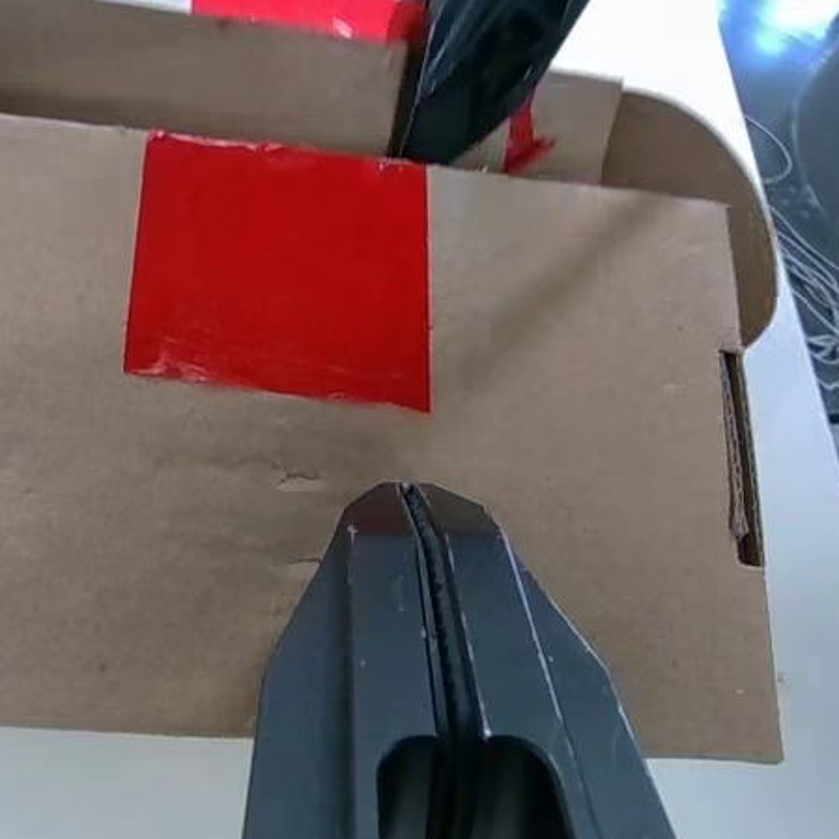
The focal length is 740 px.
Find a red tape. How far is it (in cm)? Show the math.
Pixel: (281, 270)
Edges: (135, 255), (429, 287)
Apparent size = √((429 − 135)² + (287 − 255)²) = 296 px
Actual size ≈ 4.6 cm
Distance = focal length × actual size ÷ apparent size = 740 × 4.6 ÷ 296 = 11.5 cm
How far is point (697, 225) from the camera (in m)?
0.128
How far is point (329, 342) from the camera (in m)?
0.114
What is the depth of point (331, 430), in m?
0.109
